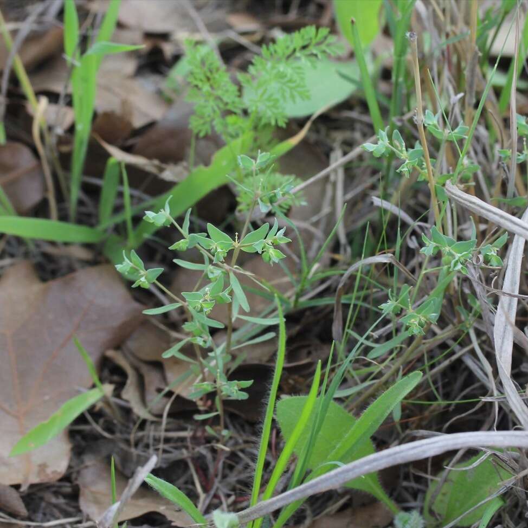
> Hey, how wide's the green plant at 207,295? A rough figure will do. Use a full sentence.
The green plant at 207,295 measures 70 millimeters across.
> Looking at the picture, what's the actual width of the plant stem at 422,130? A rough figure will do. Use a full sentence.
Width-wise, the plant stem at 422,130 comes in at 3 millimeters.
